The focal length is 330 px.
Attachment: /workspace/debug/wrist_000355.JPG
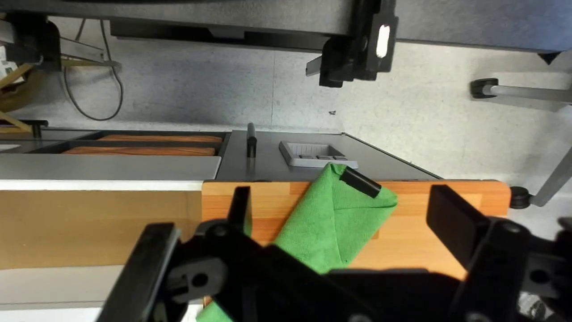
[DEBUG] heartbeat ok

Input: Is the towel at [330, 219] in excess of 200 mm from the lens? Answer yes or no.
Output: yes
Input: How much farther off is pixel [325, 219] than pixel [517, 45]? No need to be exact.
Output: ~134 mm
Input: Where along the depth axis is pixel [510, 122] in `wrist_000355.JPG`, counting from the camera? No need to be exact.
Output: ~1036 mm
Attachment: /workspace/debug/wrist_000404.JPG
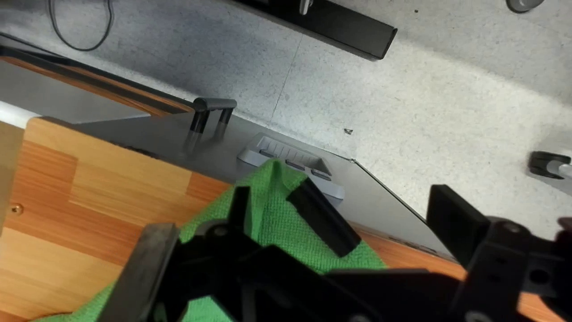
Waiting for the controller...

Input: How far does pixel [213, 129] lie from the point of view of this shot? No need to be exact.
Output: ~426 mm
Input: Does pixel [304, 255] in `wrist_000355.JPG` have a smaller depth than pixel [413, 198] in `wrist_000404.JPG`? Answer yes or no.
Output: yes
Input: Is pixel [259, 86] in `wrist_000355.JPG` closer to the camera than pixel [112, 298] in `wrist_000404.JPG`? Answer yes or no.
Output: no
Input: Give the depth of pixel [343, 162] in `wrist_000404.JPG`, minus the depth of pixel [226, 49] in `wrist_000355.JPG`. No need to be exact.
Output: -238 mm
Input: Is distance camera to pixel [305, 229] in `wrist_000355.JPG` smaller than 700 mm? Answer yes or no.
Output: yes
